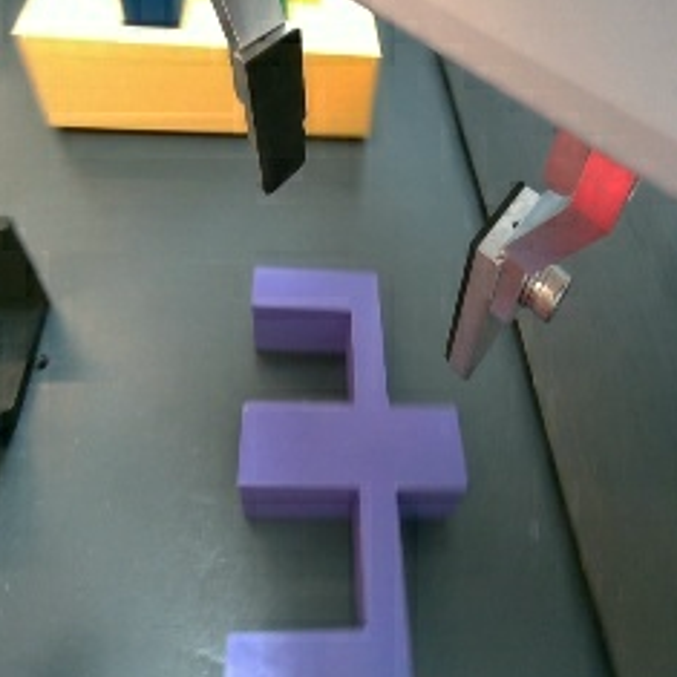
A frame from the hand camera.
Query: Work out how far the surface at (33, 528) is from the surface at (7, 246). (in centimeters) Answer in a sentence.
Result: The Euclidean distance from the surface at (33, 528) to the surface at (7, 246) measures 10.4 cm.
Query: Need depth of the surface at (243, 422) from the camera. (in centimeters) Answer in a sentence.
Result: The surface at (243, 422) appears at a camera distance of 20.0 cm.
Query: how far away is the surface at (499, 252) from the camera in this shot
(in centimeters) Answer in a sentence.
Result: The distance between the lens and the surface at (499, 252) is 11.1 cm.
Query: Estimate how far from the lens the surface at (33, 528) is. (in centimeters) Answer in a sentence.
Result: The distance between the camera and the surface at (33, 528) comes out to 20.0 cm.
